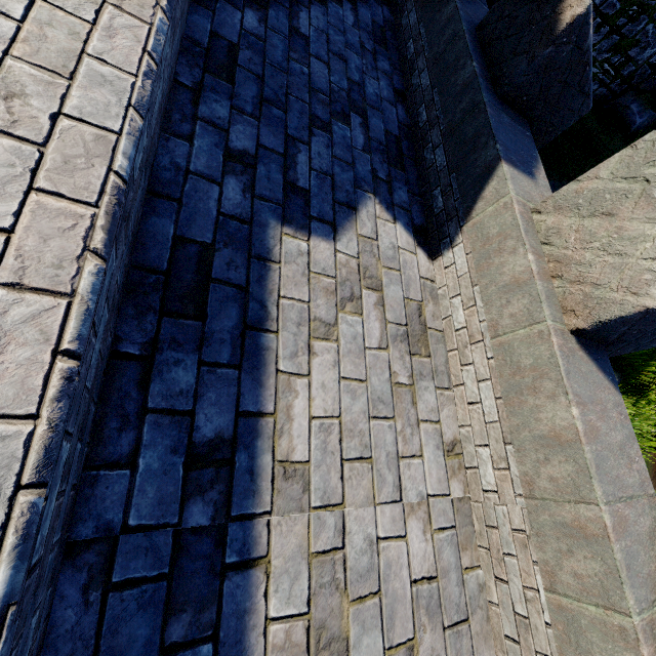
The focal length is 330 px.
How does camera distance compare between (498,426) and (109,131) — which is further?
(498,426)

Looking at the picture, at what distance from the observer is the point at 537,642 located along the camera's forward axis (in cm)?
239

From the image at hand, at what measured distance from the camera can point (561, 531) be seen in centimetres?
237

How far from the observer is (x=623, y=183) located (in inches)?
103

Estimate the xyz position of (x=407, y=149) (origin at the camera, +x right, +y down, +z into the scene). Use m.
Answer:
(1.10, -2.47, 4.54)

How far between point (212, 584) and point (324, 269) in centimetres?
241

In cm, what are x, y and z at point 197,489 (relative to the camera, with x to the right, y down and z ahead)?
(-79, 98, 198)

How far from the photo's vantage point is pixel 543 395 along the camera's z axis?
2.62 m

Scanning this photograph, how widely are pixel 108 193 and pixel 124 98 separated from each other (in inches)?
20.1

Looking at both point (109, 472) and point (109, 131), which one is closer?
point (109, 131)

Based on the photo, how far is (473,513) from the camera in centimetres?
298

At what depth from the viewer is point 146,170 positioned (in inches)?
80.4

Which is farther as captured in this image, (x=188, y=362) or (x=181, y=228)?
(x=181, y=228)

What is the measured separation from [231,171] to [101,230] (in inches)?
76.7

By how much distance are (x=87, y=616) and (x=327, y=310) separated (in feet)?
7.73

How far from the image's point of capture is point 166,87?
238cm

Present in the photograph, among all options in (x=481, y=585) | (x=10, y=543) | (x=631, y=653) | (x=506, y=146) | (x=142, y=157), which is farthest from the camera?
(x=506, y=146)

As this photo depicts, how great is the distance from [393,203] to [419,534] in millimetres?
3442

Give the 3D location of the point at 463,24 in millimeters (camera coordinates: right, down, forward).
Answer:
(1729, -3869, 4176)

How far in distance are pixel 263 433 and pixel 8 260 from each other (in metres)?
1.65

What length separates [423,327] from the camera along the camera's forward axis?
11.5ft

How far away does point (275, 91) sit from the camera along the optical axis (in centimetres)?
352

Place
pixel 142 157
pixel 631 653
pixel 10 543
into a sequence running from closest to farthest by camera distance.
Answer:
pixel 10 543 → pixel 142 157 → pixel 631 653
